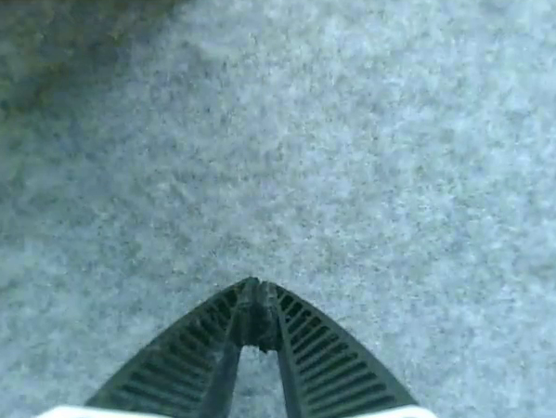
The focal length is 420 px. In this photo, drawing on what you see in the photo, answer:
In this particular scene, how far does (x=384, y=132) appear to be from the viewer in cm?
14.5

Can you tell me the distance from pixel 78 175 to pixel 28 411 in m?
0.078

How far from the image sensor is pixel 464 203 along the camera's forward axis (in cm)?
13.9

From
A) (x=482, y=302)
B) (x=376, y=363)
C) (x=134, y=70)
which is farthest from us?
(x=134, y=70)

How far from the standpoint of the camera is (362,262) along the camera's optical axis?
13.7 centimetres

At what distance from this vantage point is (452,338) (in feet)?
0.432

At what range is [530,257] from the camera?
13.4 centimetres

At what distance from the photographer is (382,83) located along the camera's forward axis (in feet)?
0.486

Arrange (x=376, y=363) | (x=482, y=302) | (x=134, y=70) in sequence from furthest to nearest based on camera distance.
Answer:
(x=134, y=70)
(x=482, y=302)
(x=376, y=363)

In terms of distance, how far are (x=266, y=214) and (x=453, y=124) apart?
7.1 cm

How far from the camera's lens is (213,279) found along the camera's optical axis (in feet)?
0.456

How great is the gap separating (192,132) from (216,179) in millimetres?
19

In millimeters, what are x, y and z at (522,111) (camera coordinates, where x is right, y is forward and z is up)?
(84, 143, 33)

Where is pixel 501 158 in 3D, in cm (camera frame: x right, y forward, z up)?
(7.6, 14.1, 1.7)

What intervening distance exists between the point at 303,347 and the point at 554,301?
89 millimetres

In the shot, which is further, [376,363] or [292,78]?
[292,78]

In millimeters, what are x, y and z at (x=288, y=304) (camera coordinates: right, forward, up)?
(3, 118, -27)

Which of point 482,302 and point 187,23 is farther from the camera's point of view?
point 187,23

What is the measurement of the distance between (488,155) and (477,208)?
1.9 centimetres

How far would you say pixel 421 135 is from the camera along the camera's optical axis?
14.4cm

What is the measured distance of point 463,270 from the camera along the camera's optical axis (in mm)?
135

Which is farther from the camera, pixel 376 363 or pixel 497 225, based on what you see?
pixel 497 225
